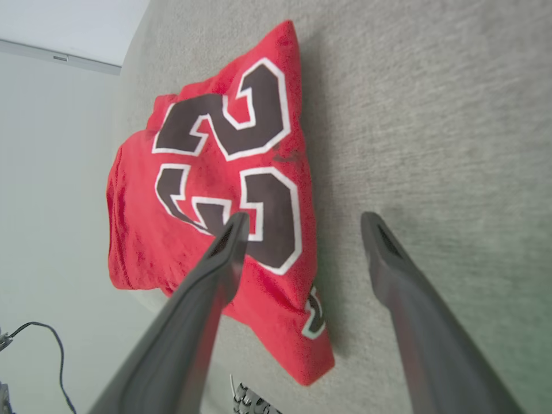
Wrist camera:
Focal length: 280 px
garment pixel: x=210, y=172
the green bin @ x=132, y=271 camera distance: No green bin in view
